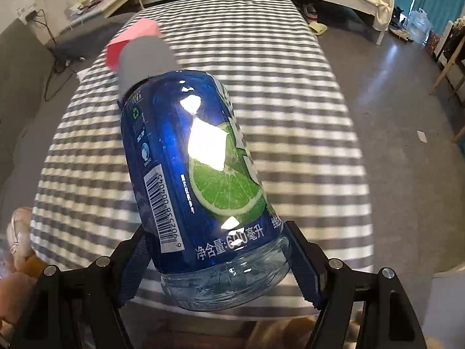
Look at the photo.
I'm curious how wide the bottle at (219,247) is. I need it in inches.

around 2.5 in

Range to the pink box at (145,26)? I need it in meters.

around 0.226 m

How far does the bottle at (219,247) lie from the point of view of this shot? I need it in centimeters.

around 7.8 cm

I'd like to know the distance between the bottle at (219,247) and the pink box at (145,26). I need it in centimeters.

around 30.4 cm

